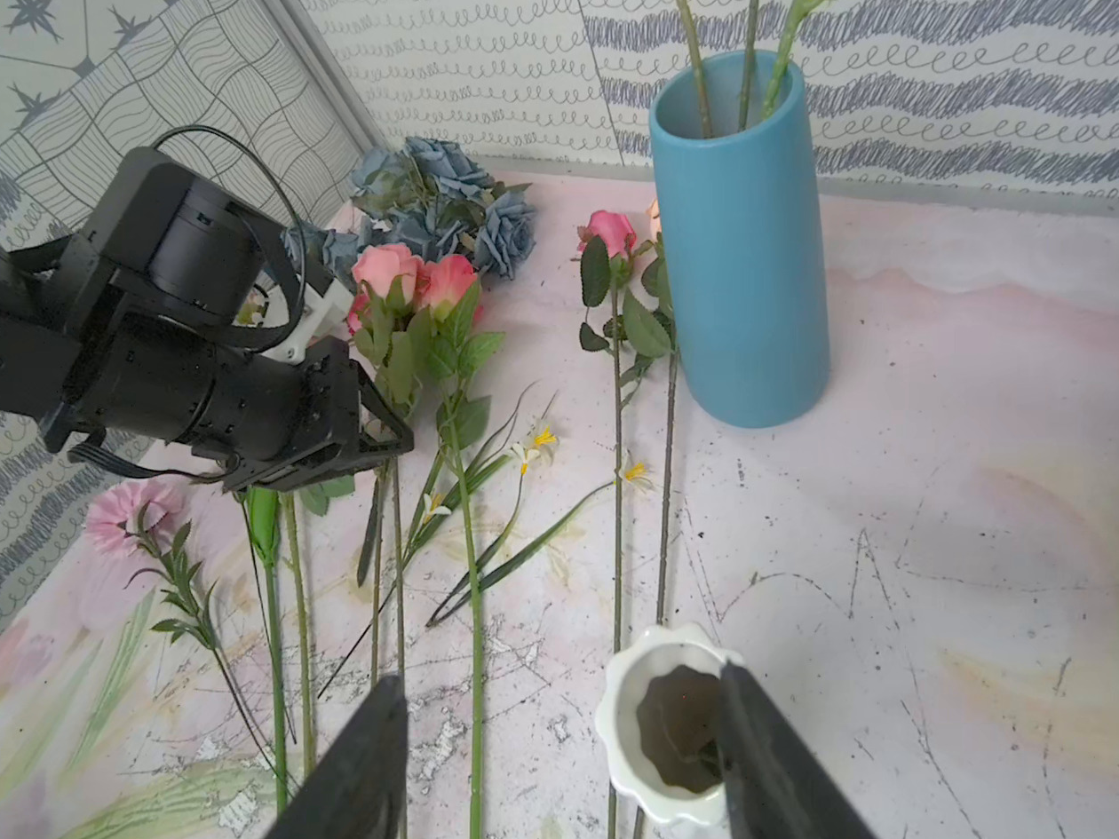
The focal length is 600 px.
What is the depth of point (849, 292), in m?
0.45
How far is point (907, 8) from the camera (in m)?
0.41
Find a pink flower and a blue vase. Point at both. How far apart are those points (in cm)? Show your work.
Pink flower: pixel (144, 498), depth ≈ 53.5 cm
Blue vase: pixel (736, 184), depth ≈ 27.2 cm
Difference across the image ≈ 49.0 cm
Depth difference = 53.5 − 27.2 = 26.3 cm
Distance = √(difference across the image² + depth difference²) = √(49.0² + 26.3²) = 55.6 cm
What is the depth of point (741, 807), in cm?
8.5
